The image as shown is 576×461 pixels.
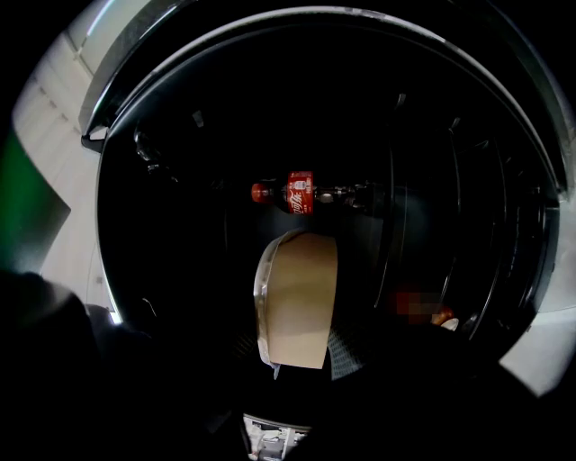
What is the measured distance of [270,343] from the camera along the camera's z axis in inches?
3.18

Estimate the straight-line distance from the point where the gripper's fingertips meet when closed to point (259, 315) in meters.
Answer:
0.030

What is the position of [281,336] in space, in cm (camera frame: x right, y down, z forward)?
(-0.6, 7.2, 8.0)

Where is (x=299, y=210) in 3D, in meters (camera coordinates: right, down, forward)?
(0.012, -0.029, 0.184)

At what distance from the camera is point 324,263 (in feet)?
0.286

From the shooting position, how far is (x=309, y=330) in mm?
79

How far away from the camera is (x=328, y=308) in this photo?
78 mm

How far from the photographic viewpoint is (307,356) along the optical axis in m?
0.081

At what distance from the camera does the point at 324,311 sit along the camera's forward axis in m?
0.078

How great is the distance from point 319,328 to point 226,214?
0.415 meters

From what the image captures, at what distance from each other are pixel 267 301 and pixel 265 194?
16.0cm

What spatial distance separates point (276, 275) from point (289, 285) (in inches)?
0.39

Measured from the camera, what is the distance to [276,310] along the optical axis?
7.9cm

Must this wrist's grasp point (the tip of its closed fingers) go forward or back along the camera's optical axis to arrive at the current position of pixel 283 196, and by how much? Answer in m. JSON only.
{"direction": "forward", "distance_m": 0.084}

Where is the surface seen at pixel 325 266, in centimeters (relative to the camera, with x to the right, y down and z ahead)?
(2.3, 2.3, 8.6)

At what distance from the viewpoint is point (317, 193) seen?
16.7 cm

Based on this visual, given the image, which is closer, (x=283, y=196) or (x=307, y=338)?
(x=307, y=338)

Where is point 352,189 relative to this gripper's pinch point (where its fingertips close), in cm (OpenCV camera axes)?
(8.5, -10.6, 5.2)

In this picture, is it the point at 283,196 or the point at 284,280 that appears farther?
the point at 283,196

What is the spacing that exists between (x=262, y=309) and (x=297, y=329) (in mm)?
28

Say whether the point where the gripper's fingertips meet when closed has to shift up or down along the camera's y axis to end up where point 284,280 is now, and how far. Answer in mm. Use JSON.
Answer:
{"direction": "up", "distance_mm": 22}

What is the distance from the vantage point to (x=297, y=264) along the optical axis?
0.087 meters

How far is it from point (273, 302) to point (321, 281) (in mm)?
33
